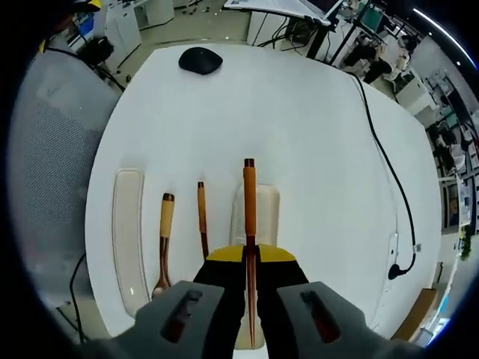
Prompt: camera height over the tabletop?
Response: The lens's height over the tabletop is 199 mm.

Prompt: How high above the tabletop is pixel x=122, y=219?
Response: Pixel x=122, y=219 is 0 mm above the tabletop.

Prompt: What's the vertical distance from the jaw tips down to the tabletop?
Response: The fingertips are 63 mm off the tabletop.

